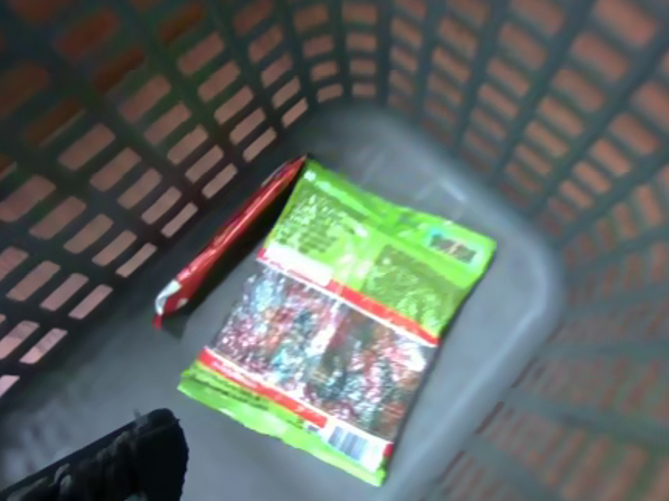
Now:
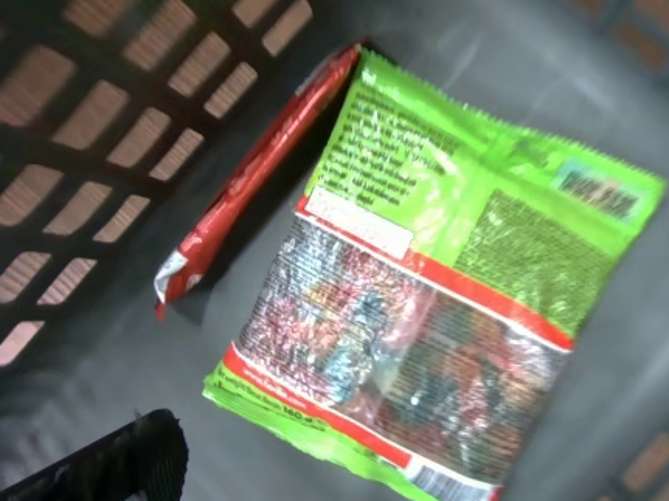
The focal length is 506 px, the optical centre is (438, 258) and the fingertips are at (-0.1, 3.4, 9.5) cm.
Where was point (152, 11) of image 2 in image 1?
[187, 132]
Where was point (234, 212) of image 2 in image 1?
[214, 257]
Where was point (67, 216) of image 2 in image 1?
[106, 252]
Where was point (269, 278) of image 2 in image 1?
[236, 301]
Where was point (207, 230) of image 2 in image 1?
[196, 267]
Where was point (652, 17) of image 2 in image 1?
[476, 147]
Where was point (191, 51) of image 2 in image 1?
[203, 155]
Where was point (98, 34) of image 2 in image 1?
[157, 142]
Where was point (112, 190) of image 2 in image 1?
[136, 238]
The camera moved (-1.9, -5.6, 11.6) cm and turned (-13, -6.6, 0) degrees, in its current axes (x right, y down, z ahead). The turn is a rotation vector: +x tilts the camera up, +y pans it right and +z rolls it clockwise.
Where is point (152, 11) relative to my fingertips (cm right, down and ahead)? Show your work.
Same point in image 1: (187, 132)
Lens distortion: small
With the camera's turn undone = (187, 132) rotated by (13, 6.6, 0) degrees = (238, 11)
Disparity in x = 238 − 152 = 86 px
Pixels from centre = 238 − 438 = -200 px
Depth = (focal length × move right − pixels from centre × move ahead) ÷ disparity = (506 × (-1.9) − (-200) × 11.6) ÷ 86 = (-961.4 − (-2320)) ÷ 86 = 1358.6 ÷ 86 = 15.8 cm
Right of the camera ≈ -9.1 cm
Down from the camera ≈ -7.8 cm
Offset = (right, down, depth) − fingertips = (-9.1, -7.8, 15.8) − (-0.1, 3.4, 9.5) = (-9.0, -11.2, 6.3) cm
Would the fingertips close on that exact spot? no
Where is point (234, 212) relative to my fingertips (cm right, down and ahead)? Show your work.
Same point in image 1: (214, 257)
Lens distortion: small
With the camera's turn undone = (214, 257) rotated by (13, 6.6, 0) degrees = (276, 143)
Disparity in y = 143 − 212 = -69 px
Pixels from centre = 143 − 258 = -115 px
Depth = (focal length × move down − pixels from centre × move ahead) ÷ disparity = (506 × (-5.6) − (-115) × 11.6) ÷ (-69) = (-2833.6 − (-1334)) ÷ (-69) = -1499.6 ÷ (-69) = 21.7 cm
Right of the camera = (x − centre x) × depth ÷ focal length = (234 − 438) × 21.7 ÷ 506 = -8.7 cm
Down from the camera = (y − centre y) × depth ÷ focal length = (212 − 258) × 21.7 ÷ 506 = -2.0 cm
Offset = (right, down, depth) − fingertips = (-8.7, -2.0, 21.7) − (-0.1, 3.4, 9.5) = (-8.6, -5.4, 12.2) cm
Would the fingertips close on that exact spot? no
